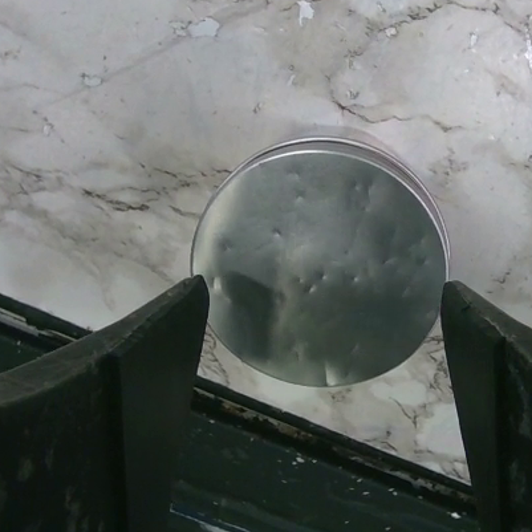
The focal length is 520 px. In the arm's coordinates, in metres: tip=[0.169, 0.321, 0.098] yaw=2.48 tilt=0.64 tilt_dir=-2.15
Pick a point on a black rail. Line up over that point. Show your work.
Black rail: at (312, 437)
Spot straight below the gripper: (327, 276)
Error right in the picture ≈ -0.017 m
Error up in the picture ≈ -0.111 m
Picture right, in the arm's axes = (cos(yaw), sin(yaw)) = (cos(2.48), sin(2.48)) = (-0.789, 0.614)
Picture up, in the arm's axes = (-sin(yaw), cos(yaw)) = (-0.614, -0.789)
Move = error right · picture right + error up · picture up = -0.017 · (-0.789, 0.614) + (-0.111) · (-0.614, -0.789) = (0.082, 0.077) m
Target = tip + move = (0.169, 0.321) + (0.082, 0.077) = (0.251, 0.398) m
Distance to move = √(0.082² + 0.077²) = 0.112 m
Already lined up (within 0.02 m)? 0.112 ≥ 0.02, so no
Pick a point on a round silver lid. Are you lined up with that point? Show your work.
Round silver lid: at (323, 258)
Spot straight below the gripper: (327, 276)
Error right in the picture ≈ -0.002 m
Error up in the picture ≈ 0.006 m
Picture right, in the arm's axes = (cos(yaw), sin(yaw)) = (cos(2.48), sin(2.48)) = (-0.789, 0.614)
Picture up, in the arm's axes = (-sin(yaw), cos(yaw)) = (-0.614, -0.789)
Move = error right · picture right + error up · picture up = -0.002 · (-0.789, 0.614) + 0.006 · (-0.614, -0.789) = (-0.002, -0.006) m
Target = tip + move = (0.169, 0.321) + (-0.002, -0.006) = (0.167, 0.315) m
Distance to move = √((-0.002)² + (-0.006)²) = 0.006 m
Lined up (within 0.02 m)? 0.006 < 0.02, so yes
